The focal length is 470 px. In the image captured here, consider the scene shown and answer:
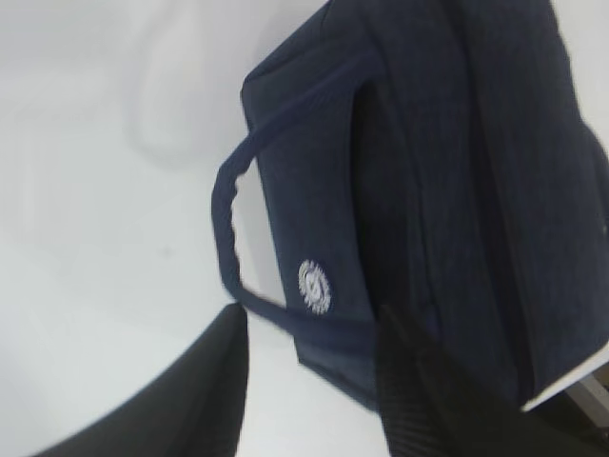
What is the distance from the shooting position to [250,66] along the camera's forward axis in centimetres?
39.7

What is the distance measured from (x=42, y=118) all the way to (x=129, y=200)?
10.0cm

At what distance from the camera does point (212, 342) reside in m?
0.10

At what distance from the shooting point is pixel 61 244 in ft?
1.29

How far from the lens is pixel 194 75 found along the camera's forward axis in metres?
0.40

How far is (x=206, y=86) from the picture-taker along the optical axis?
397 millimetres

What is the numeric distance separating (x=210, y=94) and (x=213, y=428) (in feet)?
1.15

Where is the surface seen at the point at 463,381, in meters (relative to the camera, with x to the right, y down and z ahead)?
(0.028, 0.029, 0.082)

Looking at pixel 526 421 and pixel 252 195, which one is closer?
pixel 526 421

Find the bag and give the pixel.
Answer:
(429, 171)

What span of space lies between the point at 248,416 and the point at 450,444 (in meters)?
0.36

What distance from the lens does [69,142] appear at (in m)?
0.40

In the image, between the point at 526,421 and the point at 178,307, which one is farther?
the point at 178,307

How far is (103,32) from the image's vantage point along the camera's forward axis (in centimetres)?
39.8

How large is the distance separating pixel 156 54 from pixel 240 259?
187mm

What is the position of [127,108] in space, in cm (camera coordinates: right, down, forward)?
(-15.0, -8.8, 39.7)

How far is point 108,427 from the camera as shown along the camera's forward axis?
6.7 cm

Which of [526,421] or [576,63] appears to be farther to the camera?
[576,63]
